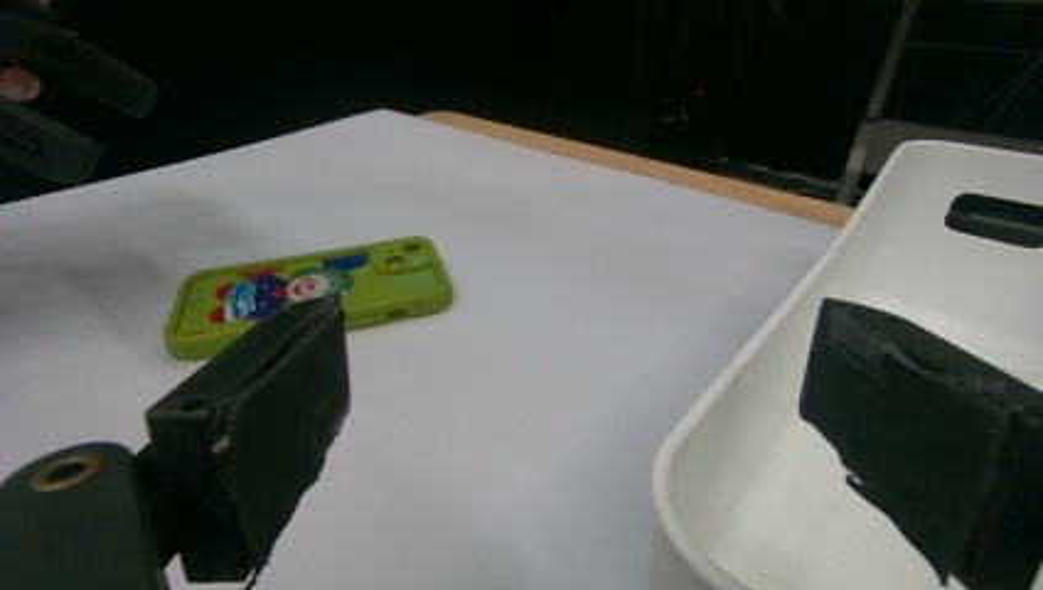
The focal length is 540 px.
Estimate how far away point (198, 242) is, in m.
0.381
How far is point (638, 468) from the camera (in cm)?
21.6
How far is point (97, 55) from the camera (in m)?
0.304
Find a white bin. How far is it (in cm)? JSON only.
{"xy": [766, 522], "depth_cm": 19.2}
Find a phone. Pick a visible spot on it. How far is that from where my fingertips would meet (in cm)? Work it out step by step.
Where the fingertips would meet: at (562, 325), depth ≈ 11.2 cm
Phone: at (384, 276), depth ≈ 32.1 cm
Ahead = object depth − fingertip depth = 32.1 − 11.2 = 20.9 cm
Right of the fingertips ≈ -9.0 cm
Down from the fingertips ≈ -1.7 cm
Total distance = √(ahead² + right² + down²) = √(20.9² + (-9.0)² + (-1.7)²) = 22.8 cm
